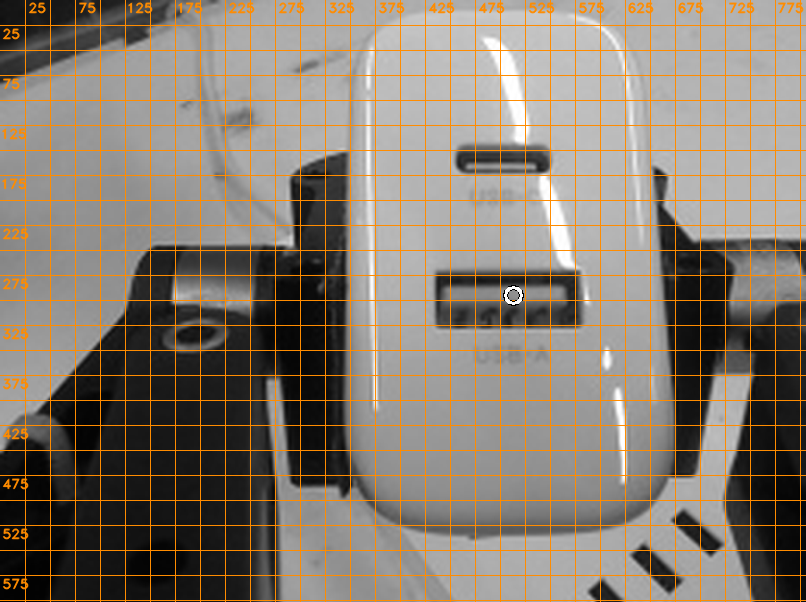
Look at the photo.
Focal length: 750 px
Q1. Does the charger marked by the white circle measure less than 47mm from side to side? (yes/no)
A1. Yes.

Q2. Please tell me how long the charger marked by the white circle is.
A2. Approximately 60mm.

